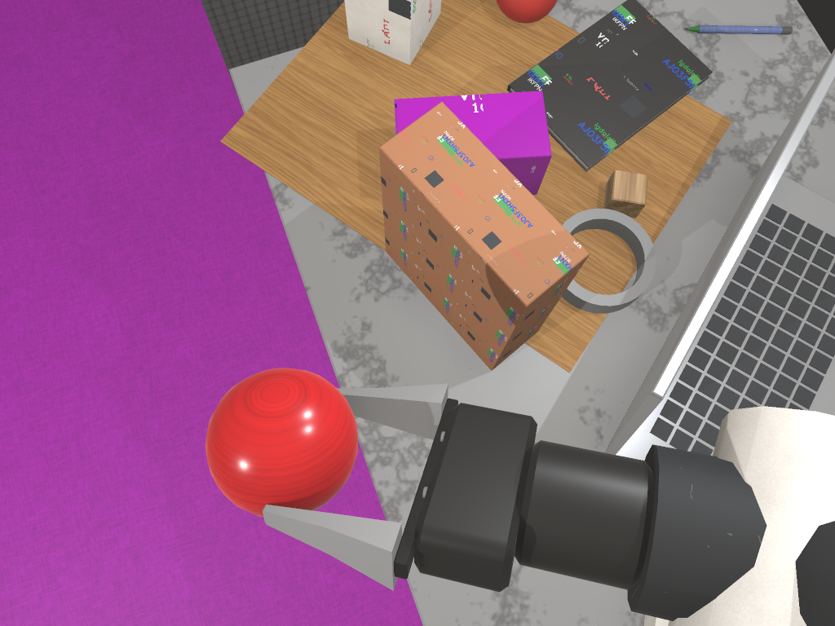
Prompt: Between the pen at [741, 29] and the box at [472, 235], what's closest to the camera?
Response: The box

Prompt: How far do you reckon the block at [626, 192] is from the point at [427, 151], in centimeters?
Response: 26.0 cm

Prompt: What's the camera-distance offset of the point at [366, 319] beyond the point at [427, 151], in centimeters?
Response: 17.2 cm

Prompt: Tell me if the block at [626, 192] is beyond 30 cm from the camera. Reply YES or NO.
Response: YES

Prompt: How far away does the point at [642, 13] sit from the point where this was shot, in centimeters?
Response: 76.2 cm

